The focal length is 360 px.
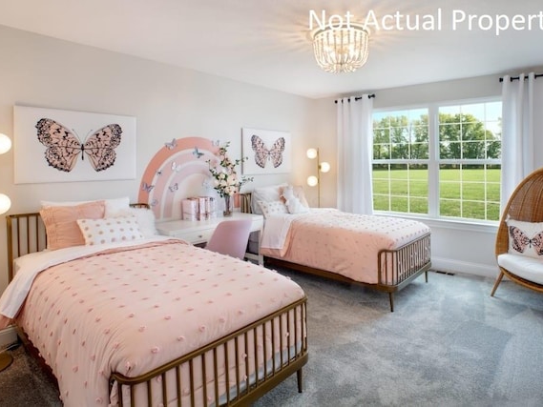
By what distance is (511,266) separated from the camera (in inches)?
134

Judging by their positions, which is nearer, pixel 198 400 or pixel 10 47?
pixel 198 400

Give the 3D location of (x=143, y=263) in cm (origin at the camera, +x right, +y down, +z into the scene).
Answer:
(-85, 40, 235)

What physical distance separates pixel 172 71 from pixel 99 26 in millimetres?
1096

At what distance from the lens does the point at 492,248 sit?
4.35 metres

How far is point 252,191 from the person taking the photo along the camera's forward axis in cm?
469

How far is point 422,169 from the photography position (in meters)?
4.91

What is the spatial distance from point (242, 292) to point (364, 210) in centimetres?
363

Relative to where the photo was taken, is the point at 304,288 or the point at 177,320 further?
the point at 304,288

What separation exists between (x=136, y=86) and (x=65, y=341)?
253cm

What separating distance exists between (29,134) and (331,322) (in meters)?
2.90

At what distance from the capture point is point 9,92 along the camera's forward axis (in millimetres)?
2649

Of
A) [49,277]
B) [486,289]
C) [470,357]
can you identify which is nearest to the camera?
[49,277]

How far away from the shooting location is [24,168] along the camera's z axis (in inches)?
108

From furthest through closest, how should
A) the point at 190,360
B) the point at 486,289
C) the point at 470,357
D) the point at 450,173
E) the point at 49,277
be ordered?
the point at 450,173 > the point at 486,289 > the point at 470,357 > the point at 49,277 > the point at 190,360

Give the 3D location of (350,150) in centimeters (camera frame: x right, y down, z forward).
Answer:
(116, -78, 525)

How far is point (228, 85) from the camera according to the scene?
4.33 metres

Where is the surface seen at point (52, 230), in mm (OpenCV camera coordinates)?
(-1638, 200, 2628)

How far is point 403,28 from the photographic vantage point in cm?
274

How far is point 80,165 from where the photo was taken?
3.06 m

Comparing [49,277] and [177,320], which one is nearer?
[177,320]

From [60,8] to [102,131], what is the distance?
107 centimetres

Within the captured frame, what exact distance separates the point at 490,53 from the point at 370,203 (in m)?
2.32
